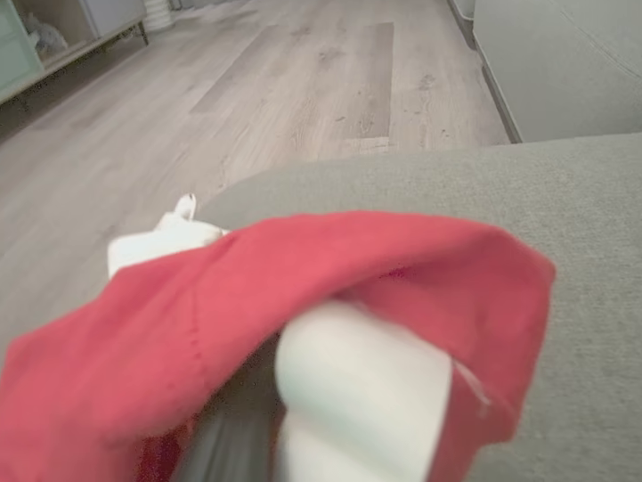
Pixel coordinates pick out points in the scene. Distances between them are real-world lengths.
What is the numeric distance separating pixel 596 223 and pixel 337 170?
0.604 ft

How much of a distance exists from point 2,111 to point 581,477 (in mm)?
2608

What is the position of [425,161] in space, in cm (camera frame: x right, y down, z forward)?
(8.2, -6.2, 35.1)

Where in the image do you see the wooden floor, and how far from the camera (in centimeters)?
(253, 89), 166.7 centimeters

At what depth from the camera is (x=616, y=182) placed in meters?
0.29

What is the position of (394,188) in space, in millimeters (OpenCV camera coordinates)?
(54, -39, 327)

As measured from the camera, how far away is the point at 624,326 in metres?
0.20

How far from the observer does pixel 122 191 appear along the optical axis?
118.2cm

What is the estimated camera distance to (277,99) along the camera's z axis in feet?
5.10

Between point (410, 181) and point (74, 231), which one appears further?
point (74, 231)

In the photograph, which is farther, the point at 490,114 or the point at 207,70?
the point at 207,70

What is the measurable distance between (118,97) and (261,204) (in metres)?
1.85

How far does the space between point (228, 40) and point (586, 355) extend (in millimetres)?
2515

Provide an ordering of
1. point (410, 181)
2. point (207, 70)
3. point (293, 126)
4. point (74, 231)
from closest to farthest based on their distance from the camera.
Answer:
point (410, 181) → point (74, 231) → point (293, 126) → point (207, 70)

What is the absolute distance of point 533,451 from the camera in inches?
6.50

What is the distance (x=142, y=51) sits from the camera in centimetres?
251.3

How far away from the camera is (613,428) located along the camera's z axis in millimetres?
167

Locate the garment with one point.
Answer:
(146, 357)

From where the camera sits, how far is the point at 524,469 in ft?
0.53
